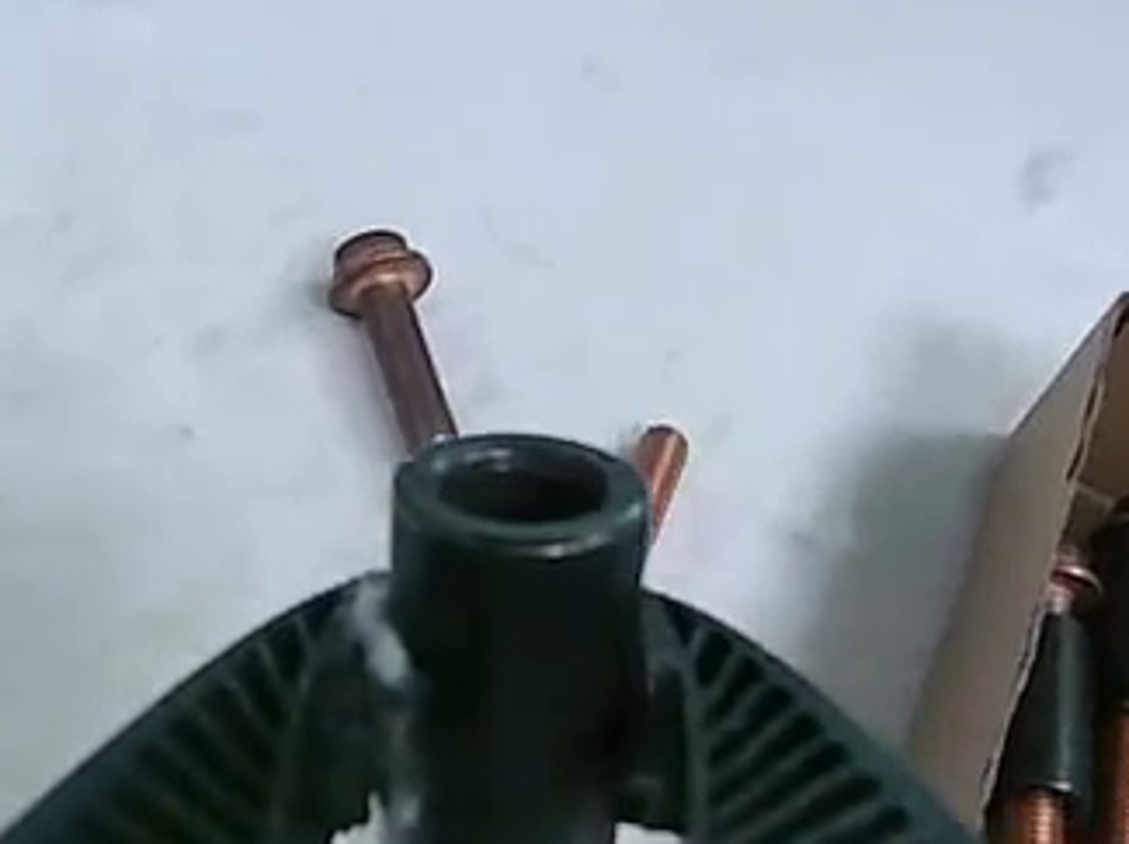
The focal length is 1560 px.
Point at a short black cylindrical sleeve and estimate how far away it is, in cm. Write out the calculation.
Location: (515, 745)
Opposite edges: (383, 690), (640, 700)
Apparent span = √((640 − 383)² + (700 − 690)²) = 257 px
Actual span ≈ 2.0 cm
Distance from the camera = focal length × actual span / apparent span = 1560 × 2.0 / 257 = 12.1 cm
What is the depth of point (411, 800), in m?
0.121
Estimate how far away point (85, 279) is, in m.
0.292
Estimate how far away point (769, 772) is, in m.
0.105
